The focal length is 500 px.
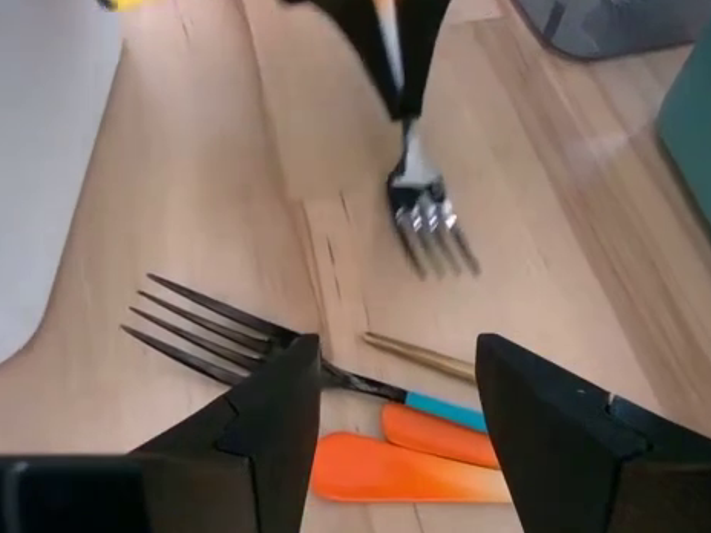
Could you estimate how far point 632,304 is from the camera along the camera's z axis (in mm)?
194

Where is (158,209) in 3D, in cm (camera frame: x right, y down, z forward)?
(-7.9, -2.3, 19.9)

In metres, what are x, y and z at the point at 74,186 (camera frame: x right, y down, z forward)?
(-0.107, -0.031, 0.190)

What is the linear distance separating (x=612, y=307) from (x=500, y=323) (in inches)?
1.84

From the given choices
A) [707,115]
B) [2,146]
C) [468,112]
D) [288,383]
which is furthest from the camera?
[468,112]

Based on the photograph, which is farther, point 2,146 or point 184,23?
point 184,23

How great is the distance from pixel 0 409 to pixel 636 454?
18.3cm

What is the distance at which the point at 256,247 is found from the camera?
0.639 feet

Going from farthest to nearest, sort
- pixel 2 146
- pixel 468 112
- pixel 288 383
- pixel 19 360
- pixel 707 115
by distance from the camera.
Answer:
pixel 468 112 > pixel 707 115 > pixel 19 360 > pixel 2 146 > pixel 288 383

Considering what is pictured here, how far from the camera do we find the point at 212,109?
22.4cm

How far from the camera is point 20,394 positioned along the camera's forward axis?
165mm

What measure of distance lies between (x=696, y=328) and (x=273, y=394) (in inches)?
7.32

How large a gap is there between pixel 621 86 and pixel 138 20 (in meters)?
0.243

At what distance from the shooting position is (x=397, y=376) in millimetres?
175

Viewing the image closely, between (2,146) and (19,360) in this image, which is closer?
(2,146)

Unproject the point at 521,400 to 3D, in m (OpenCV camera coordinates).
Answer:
(0.028, 0.023, 0.084)

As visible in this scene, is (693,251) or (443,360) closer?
(443,360)

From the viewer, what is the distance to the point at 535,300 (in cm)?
19.2

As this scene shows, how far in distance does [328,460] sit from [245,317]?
57 mm

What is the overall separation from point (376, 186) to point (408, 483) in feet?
0.381

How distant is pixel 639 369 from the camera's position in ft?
0.597

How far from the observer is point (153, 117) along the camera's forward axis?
0.220 meters

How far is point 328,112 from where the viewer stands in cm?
22.7
